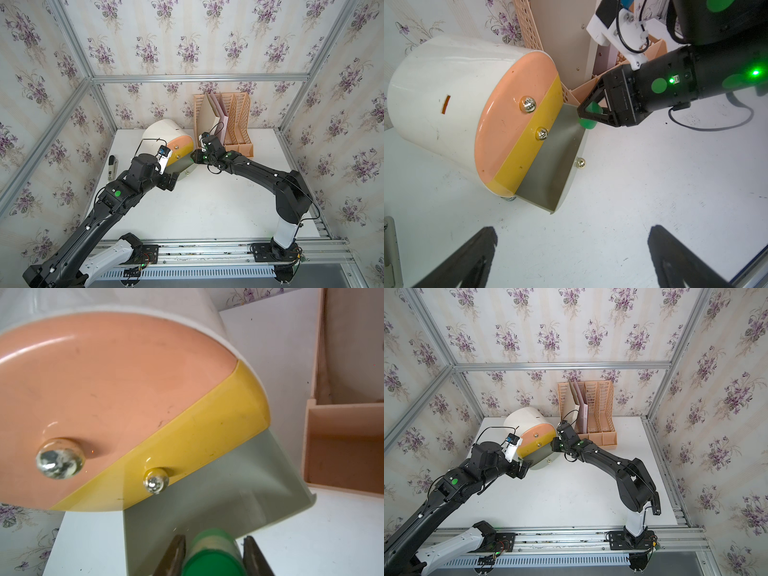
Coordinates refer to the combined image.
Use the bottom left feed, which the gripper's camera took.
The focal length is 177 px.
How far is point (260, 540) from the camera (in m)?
0.232
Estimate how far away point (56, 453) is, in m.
0.091
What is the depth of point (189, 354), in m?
0.080
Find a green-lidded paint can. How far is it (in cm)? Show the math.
Location: (212, 572)
Endpoints: (183, 566), (244, 566)
Apparent span = 244 - 183 = 61 px
Physical span ~ 2.5 cm
Distance from the camera = focal length * physical span / apparent span = 177 * 2.5 / 61 = 7.3 cm
